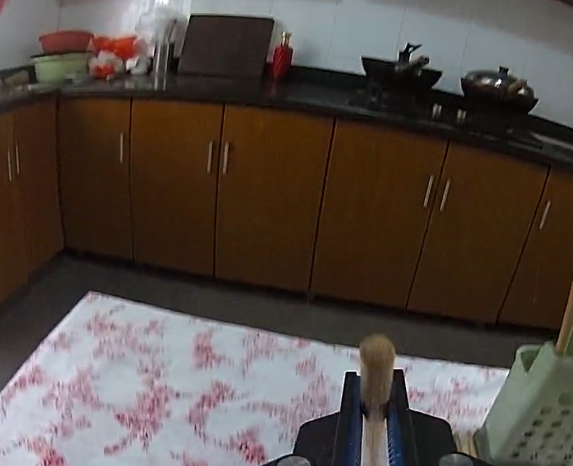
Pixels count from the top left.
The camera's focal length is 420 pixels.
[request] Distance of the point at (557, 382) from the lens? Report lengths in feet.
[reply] 0.7 ft
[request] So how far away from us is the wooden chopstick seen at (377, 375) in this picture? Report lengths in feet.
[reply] 0.4 ft
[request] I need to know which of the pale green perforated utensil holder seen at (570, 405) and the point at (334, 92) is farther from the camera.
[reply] the point at (334, 92)
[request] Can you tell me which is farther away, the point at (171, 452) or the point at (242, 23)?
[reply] the point at (242, 23)
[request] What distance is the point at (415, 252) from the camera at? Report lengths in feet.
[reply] 4.6 ft
